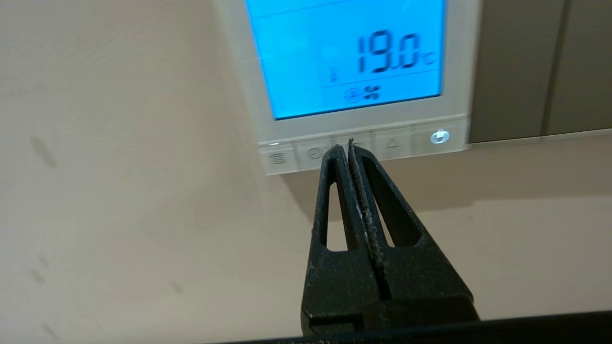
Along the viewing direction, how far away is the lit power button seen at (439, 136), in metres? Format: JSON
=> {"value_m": 0.118}
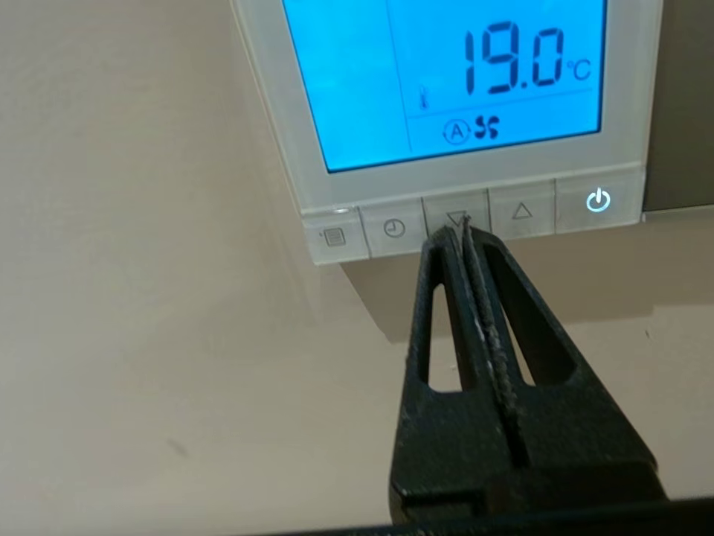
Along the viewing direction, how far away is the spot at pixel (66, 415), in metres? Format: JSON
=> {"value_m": 0.196}
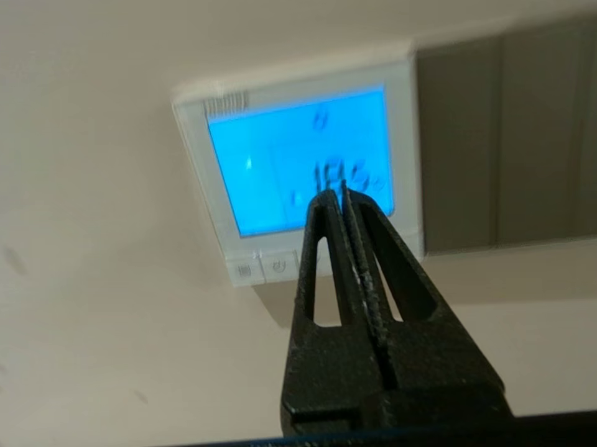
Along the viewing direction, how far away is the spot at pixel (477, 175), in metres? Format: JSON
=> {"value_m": 0.149}
